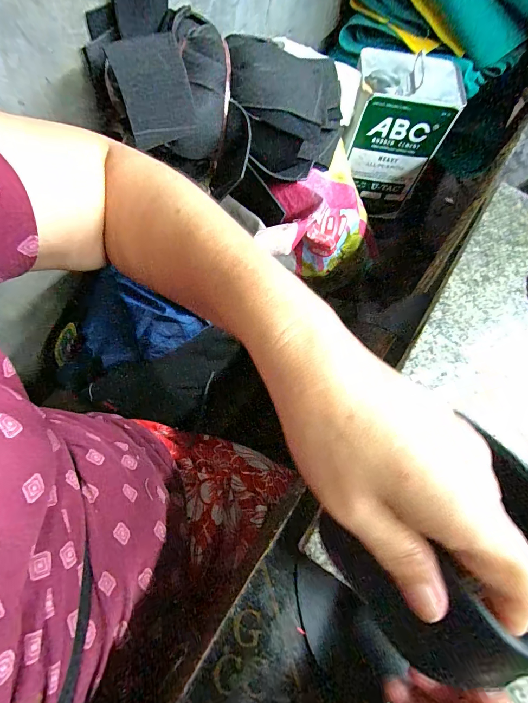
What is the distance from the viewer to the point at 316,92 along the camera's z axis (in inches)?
16.32

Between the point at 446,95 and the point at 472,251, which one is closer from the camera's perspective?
the point at 472,251

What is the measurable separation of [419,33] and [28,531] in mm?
932

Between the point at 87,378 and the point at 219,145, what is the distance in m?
0.34

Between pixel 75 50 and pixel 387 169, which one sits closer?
pixel 75 50

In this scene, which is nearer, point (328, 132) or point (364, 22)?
point (328, 132)

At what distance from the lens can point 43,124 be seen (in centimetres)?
20.9

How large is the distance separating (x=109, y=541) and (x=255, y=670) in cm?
14.3

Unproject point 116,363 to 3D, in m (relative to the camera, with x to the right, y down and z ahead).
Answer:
(-0.189, 0.016, 0.440)

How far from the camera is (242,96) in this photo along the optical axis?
38.8 cm

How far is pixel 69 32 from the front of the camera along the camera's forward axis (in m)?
0.37

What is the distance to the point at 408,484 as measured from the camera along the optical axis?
0.12 m

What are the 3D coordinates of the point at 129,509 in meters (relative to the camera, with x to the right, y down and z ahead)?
(-0.118, 0.139, 0.301)

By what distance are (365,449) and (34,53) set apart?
1.637ft

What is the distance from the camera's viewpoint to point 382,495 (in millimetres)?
122

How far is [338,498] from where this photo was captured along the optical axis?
0.13 metres

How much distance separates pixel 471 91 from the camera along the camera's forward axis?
0.63 metres

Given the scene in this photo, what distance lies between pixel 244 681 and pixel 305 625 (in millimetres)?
47

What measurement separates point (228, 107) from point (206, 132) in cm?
3.8

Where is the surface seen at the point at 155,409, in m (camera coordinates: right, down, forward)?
(-0.152, 0.081, 0.480)

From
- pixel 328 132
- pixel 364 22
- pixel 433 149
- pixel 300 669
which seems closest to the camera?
pixel 300 669

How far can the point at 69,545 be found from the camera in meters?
0.23

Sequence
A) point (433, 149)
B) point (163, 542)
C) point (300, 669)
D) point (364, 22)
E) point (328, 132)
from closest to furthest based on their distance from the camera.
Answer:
point (300, 669)
point (163, 542)
point (328, 132)
point (433, 149)
point (364, 22)
